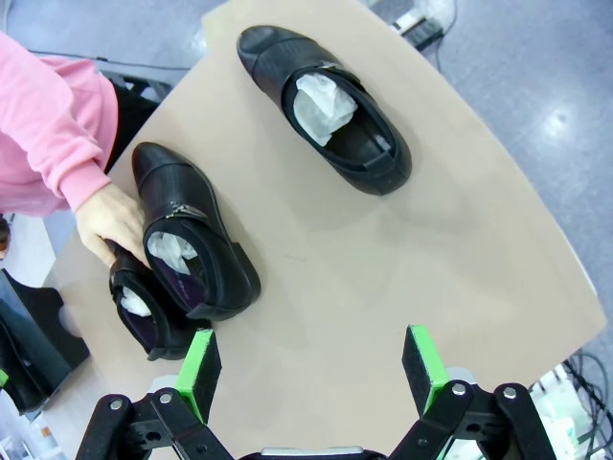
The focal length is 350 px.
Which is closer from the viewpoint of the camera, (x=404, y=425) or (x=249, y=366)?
(x=404, y=425)

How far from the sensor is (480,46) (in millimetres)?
1066

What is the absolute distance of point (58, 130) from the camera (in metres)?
0.374

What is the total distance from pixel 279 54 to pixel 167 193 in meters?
0.204

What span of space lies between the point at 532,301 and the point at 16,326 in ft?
2.843

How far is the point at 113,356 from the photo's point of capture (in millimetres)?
534

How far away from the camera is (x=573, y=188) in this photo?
0.989 metres

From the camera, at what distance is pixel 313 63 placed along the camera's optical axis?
11.68 inches

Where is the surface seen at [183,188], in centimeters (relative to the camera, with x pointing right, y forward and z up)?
(-14.6, 39.4, 5.9)

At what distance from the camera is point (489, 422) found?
0.267ft

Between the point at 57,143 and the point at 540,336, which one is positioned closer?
the point at 540,336

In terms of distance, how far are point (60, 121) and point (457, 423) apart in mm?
524

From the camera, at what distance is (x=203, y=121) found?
437mm

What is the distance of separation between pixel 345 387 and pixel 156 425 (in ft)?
1.142

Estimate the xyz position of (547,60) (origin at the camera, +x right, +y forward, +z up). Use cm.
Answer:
(92.0, 97.4, 67.5)

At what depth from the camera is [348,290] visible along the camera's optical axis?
0.386 m

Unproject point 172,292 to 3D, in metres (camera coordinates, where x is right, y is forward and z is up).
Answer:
(-0.151, 0.370, -0.062)

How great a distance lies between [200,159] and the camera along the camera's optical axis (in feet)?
1.447

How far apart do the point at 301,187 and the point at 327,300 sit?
133 mm

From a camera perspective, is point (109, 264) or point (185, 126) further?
point (185, 126)

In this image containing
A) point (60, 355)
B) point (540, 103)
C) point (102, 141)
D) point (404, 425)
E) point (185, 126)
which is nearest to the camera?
point (404, 425)

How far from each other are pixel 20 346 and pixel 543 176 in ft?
5.259

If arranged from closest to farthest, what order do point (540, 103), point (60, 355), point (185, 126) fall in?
point (185, 126) → point (60, 355) → point (540, 103)
